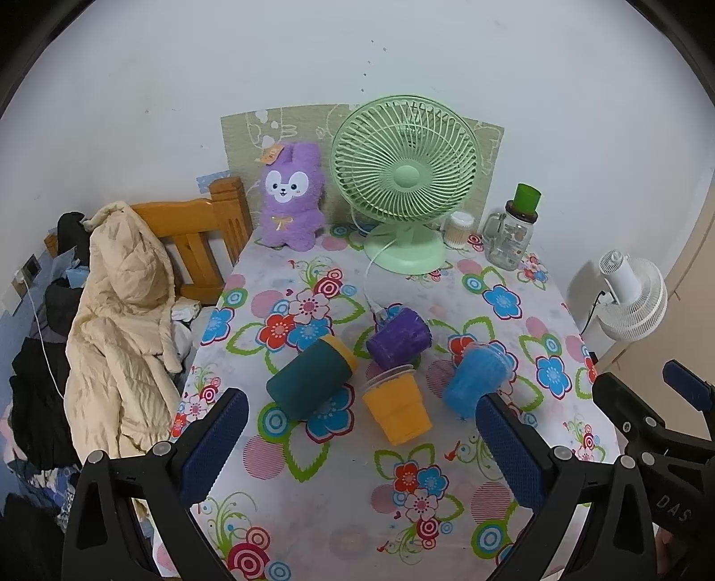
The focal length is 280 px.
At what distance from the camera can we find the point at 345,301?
467 mm

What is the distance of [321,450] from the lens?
30.6 cm

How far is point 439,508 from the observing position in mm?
254

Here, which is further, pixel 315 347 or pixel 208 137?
pixel 208 137

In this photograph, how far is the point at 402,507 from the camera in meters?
0.258

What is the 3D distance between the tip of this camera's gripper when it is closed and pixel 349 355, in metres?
0.211

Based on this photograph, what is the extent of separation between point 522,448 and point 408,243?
1.663 feet

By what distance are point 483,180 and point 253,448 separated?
0.672 metres

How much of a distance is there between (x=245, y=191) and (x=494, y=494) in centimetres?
73.3

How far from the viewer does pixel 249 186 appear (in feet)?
1.799

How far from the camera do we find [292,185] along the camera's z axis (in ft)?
1.571

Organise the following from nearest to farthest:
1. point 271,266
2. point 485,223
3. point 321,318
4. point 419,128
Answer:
point 419,128 < point 321,318 < point 271,266 < point 485,223

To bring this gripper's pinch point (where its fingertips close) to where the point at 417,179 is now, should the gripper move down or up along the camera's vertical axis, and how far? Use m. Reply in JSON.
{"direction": "up", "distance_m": 0.211}

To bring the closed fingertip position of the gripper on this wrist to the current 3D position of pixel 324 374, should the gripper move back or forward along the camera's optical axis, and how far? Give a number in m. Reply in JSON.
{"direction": "forward", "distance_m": 0.193}

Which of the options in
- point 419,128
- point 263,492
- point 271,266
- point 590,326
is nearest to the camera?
point 263,492

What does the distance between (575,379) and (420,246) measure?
40.2 centimetres

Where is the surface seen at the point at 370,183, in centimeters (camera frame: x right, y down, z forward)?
(1.5, -17.9, 35.9)

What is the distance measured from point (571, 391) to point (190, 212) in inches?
34.18

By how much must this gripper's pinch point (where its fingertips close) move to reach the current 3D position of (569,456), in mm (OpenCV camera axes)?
(65, 10, -73)

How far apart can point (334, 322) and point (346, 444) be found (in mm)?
197

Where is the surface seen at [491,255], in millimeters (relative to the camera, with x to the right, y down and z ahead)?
(287, -121, 542)

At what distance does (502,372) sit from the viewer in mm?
314

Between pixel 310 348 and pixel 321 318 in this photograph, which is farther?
pixel 321 318

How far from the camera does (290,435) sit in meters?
0.317

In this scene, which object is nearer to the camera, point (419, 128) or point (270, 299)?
point (419, 128)

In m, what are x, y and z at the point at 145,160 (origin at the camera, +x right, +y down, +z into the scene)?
(-0.535, -0.374, 0.450)

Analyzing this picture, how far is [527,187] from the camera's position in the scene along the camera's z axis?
431mm
